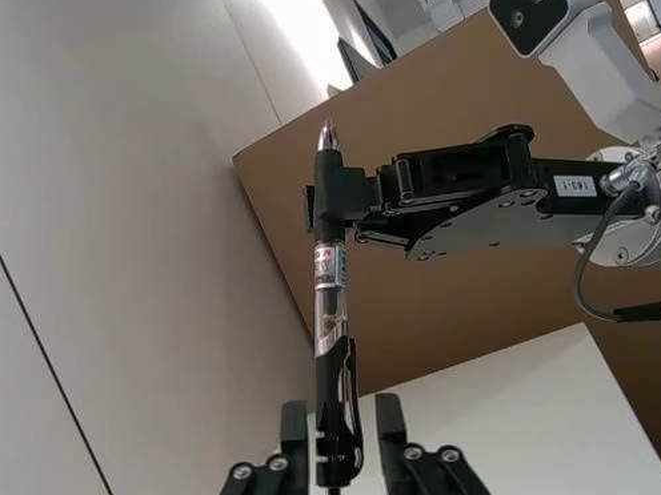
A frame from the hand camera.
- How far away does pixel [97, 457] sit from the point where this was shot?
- approx. 543 millimeters
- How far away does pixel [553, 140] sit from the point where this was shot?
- approx. 837 millimeters
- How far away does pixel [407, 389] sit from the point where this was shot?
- approx. 907 millimeters
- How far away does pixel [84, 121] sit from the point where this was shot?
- approx. 722 millimeters
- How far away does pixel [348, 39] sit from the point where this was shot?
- approx. 2659 millimeters
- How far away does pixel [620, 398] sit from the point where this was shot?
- approx. 606 millimeters
